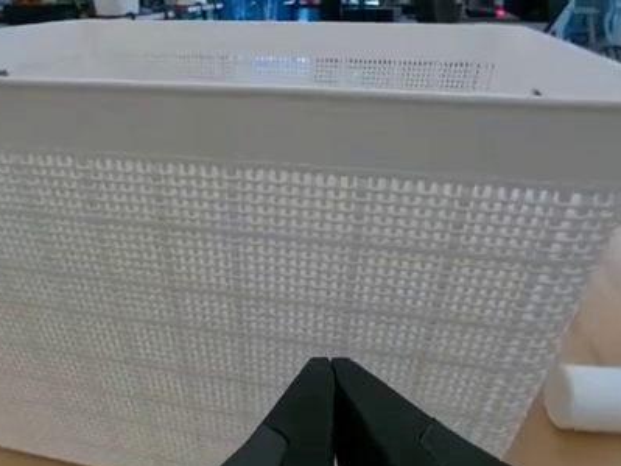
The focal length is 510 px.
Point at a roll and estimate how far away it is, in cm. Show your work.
Pixel: (603, 399)
Edge pixels: (616, 431), (620, 368)
Apparent size = sqrt((620 - 616)^2 + (431 - 368)^2) = 63 px
Actual size: about 3.9 cm
Distance from the camera = focal length * actual size / apparent size = 510 * 3.9 / 63 = 31.6 cm
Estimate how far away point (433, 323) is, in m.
0.17
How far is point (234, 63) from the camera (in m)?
0.41
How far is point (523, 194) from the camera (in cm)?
14.2
